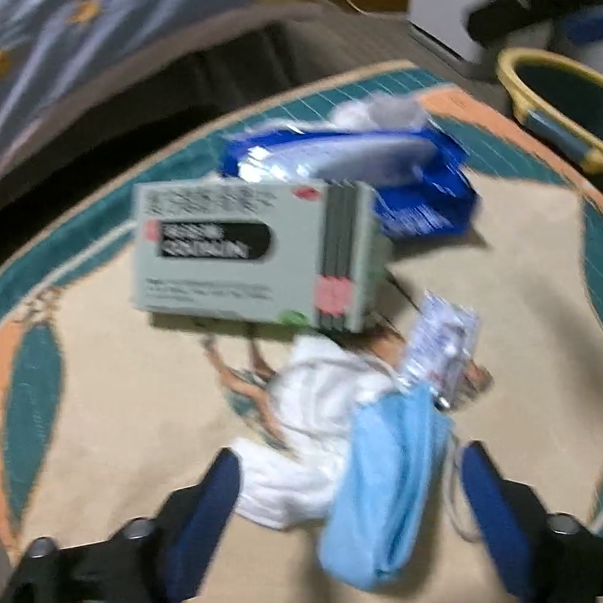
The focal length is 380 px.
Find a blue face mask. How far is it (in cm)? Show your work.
Location: (401, 436)
Edges: (344, 473), (426, 497)
Span in the image = √((426 − 344)² + (497 − 473)²) = 85 px
Actual span ≈ 3.2 cm
Depth = focal length × actual span ÷ span in the image = 380 × 3.2 ÷ 85 = 14.3 cm
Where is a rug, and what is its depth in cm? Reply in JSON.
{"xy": [100, 409], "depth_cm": 17.5}
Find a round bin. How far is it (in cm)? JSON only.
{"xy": [580, 112], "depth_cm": 36.7}
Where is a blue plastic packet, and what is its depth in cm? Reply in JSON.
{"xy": [414, 172], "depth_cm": 20.6}
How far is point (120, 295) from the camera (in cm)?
20.3
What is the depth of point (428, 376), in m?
0.178
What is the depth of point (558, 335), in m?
0.196
